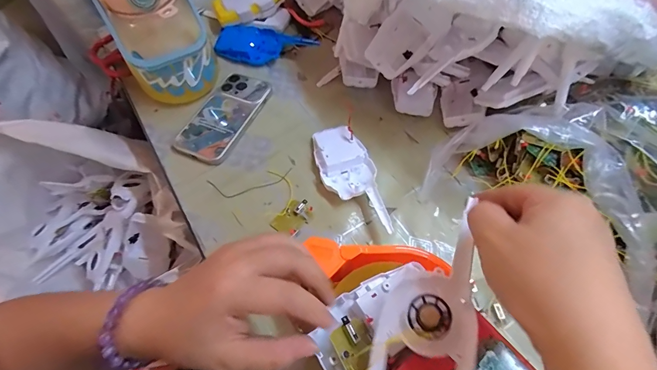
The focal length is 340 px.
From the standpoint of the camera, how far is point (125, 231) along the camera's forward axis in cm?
50.2

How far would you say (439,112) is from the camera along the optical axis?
1.491 ft

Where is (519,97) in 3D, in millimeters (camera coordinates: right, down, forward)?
(214, -98, 381)

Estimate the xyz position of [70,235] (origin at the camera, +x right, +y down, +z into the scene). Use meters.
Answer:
(-0.423, 0.084, 0.557)

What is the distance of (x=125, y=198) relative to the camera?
1.702 ft

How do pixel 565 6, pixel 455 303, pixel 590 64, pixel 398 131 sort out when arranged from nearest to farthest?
pixel 455 303, pixel 565 6, pixel 590 64, pixel 398 131

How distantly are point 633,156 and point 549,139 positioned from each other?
0.120 meters

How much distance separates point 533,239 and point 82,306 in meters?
0.320

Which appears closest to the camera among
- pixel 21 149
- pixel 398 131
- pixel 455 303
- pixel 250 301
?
pixel 250 301

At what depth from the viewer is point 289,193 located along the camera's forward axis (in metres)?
0.405

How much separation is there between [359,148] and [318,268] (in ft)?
0.730

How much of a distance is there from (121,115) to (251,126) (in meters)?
0.523

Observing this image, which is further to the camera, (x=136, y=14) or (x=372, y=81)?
(x=372, y=81)

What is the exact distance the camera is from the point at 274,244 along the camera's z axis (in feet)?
0.746

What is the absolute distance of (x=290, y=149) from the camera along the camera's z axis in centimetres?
44.1

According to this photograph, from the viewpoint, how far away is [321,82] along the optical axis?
1.624ft

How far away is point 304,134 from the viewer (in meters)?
0.455

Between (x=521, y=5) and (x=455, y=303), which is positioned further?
(x=521, y=5)

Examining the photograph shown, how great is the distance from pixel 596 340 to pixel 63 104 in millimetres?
930

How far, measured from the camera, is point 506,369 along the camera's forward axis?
229mm

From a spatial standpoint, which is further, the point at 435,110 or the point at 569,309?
the point at 435,110

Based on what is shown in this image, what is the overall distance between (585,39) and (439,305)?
25.0 centimetres

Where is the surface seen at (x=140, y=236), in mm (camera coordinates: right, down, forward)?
(-275, 76, 496)
